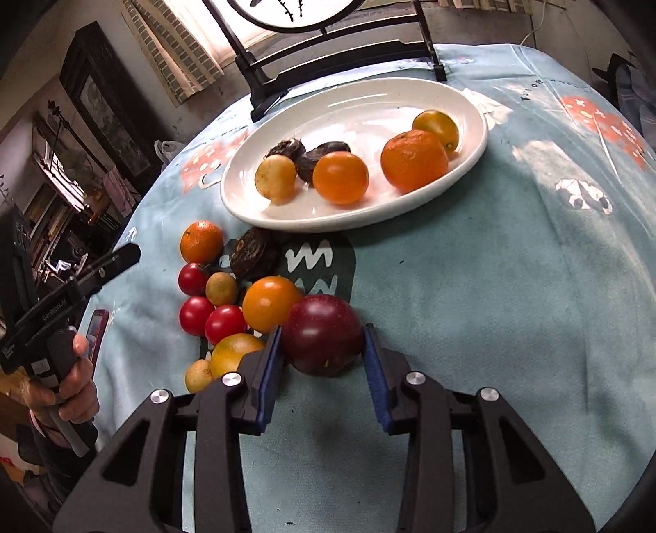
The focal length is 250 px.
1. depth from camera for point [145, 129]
Close to 43.1 in.
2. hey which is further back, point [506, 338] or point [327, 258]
Point [327, 258] is the farther one.
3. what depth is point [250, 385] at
Roughly 3.0 in from the viewpoint.
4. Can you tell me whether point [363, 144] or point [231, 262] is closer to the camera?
Should be point [231, 262].
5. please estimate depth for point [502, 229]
Approximately 5.0 in.
